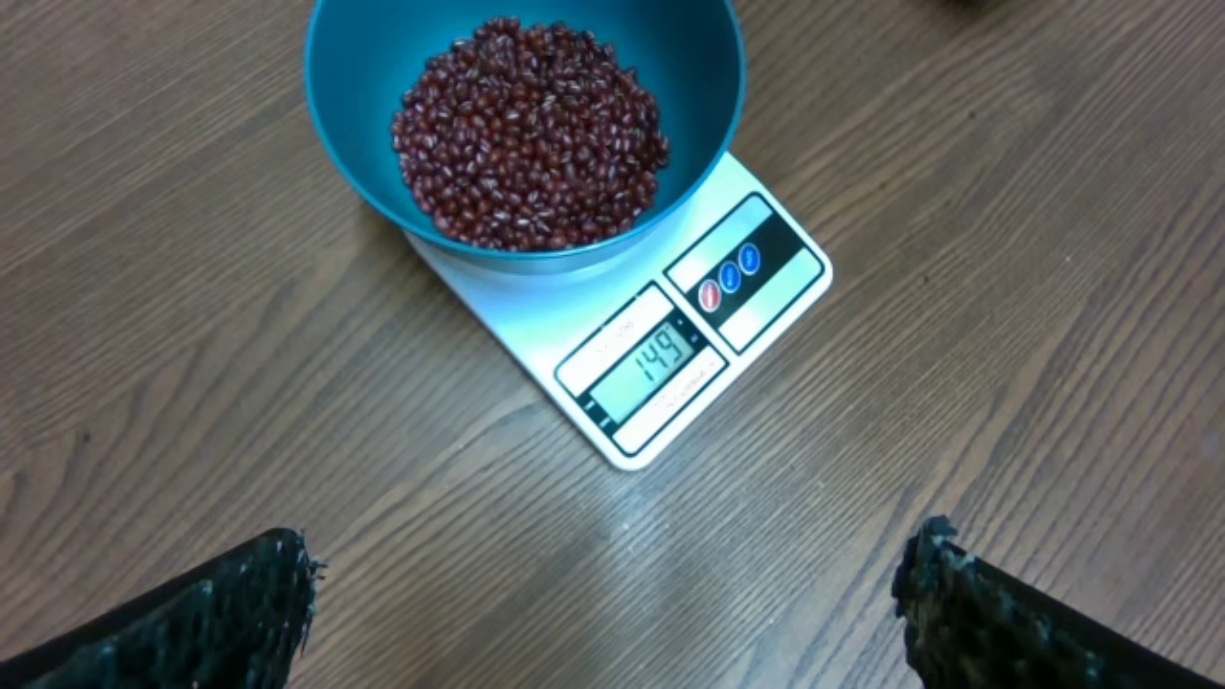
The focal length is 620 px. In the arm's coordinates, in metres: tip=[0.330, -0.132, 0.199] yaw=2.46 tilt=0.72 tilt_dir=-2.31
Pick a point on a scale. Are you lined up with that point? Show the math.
Scale: at (789, 284)
Going straight down, the gripper lands at: (588, 532)
Gap right in the image ≈ 0.099 m
Gap up in the image ≈ 0.121 m
Image right, in the arm's axes = (cos(yaw), sin(yaw)) = (cos(2.46), sin(2.46)) = (-0.777, 0.630)
Image up, in the arm's axes = (-sin(yaw), cos(yaw)) = (-0.630, -0.777)
Move = gap right × image right + gap up × image up = 0.099 × (-0.777, 0.630) + 0.121 × (-0.630, -0.777) = (-0.153, -0.032) m
New position = tip + move = (0.330, -0.132) + (-0.153, -0.032) = (0.177, -0.164) m
Distance to move = √((-0.153)² + (-0.032)²) = 0.156 m
Lined up (within 0.02 m)? 0.156 ≥ 0.02, so no
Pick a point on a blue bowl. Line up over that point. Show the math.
Blue bowl: at (355, 96)
Going straight down, the gripper lands at: (588, 532)
Gap right in the image ≈ -0.101 m
Gap up in the image ≈ 0.173 m
Image right, in the arm's axes = (cos(yaw), sin(yaw)) = (cos(2.46), sin(2.46)) = (-0.777, 0.630)
Image up, in the arm's axes = (-sin(yaw), cos(yaw)) = (-0.630, -0.777)
Move = gap right × image right + gap up × image up = -0.101 × (-0.777, 0.630) + 0.173 × (-0.630, -0.777) = (-0.031, -0.198) m
New position = tip + move = (0.330, -0.132) + (-0.031, -0.198) = (0.299, -0.330) m
Distance to move = √((-0.031)² + (-0.198)²) = 0.200 m
Lined up to begin with (within 0.02 m)? 0.200 ≥ 0.02, so no
